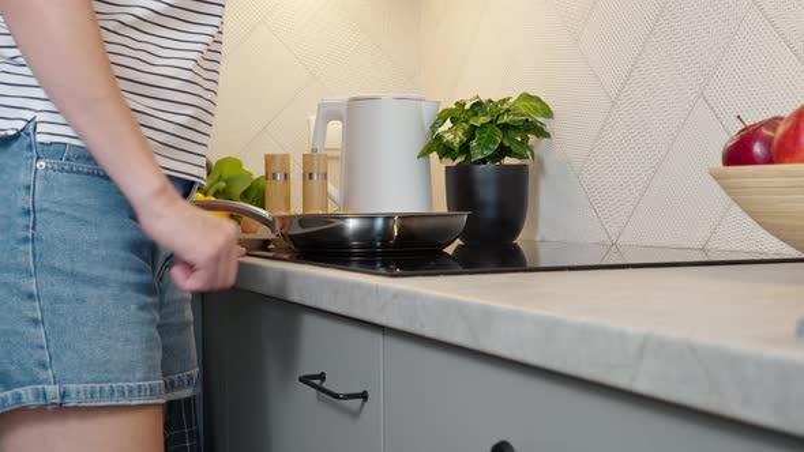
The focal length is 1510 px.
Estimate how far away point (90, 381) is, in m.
1.685
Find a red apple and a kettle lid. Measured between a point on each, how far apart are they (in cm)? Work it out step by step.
Red apple: at (752, 143), depth ≈ 172.6 cm
Kettle lid: at (387, 97), depth ≈ 253.1 cm
Gap in the image plane ≈ 44.1 cm
Depth gap = 253.1 - 172.6 = 80.5 cm
Distance = sqrt(gap in the image plane^2 + depth gap^2) = sqrt(44.1^2 + 80.5^2) = 91.8 cm
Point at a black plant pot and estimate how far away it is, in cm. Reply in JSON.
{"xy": [489, 200], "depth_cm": 238.4}
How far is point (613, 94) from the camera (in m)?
2.356
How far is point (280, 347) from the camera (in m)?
2.034
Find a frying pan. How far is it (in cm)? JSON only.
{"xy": [354, 230], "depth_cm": 203.7}
